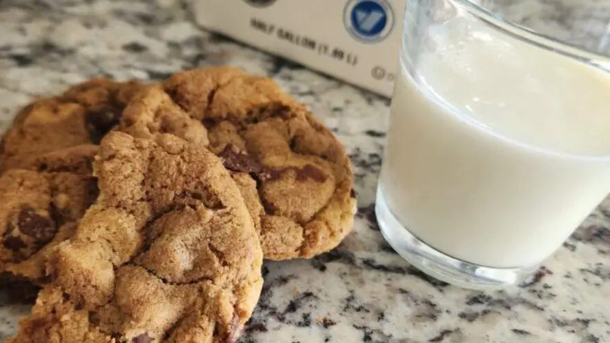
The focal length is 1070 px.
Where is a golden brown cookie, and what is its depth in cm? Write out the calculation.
Position in the image: (259, 152)
Opposite edges: (168, 80), (350, 228)
Span in pixels = sqrt((350 - 168)^2 + (228 - 80)^2) = 235 px
Real span: about 8.2 cm
Distance from the camera = focal length * real span / span in pixels = 1070 * 8.2 / 235 = 37.3 cm
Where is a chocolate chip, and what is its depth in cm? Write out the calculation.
Position in the image: (239, 161)
Opposite edges: (220, 152), (261, 171)
Span in pixels = sqrt((261 - 220)^2 + (171 - 152)^2) = 45 px
Real span: about 1.5 cm
Distance from the camera = focal length * real span / span in pixels = 1070 * 1.5 / 45 = 35.7 cm
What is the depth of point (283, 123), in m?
0.385
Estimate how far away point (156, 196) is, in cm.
33.7
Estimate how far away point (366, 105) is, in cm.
46.3
